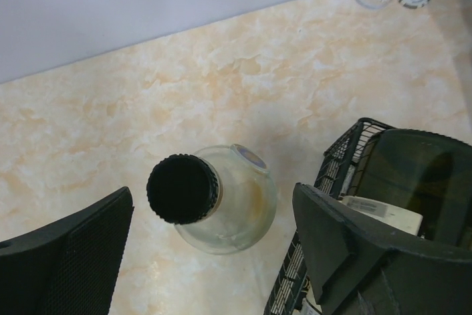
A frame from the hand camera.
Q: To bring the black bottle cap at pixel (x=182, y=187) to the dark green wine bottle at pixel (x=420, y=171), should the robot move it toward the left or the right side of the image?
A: right
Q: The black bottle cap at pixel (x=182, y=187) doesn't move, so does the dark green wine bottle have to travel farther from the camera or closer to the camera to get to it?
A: closer
